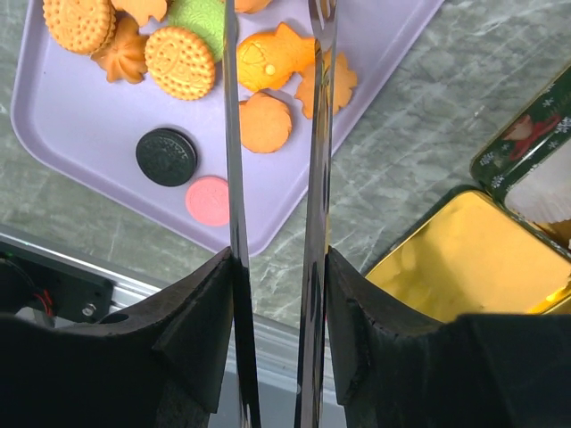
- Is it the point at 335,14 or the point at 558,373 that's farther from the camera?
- the point at 335,14
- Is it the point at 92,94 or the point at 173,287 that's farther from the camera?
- the point at 92,94
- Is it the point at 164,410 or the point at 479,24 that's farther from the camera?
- the point at 479,24
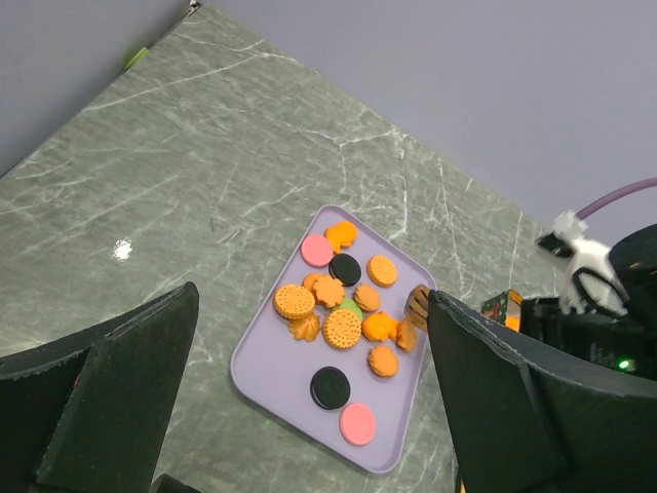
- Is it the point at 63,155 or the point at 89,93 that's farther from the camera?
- the point at 89,93
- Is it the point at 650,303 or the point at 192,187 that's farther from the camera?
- the point at 192,187
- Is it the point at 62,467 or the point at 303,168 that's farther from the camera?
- the point at 303,168
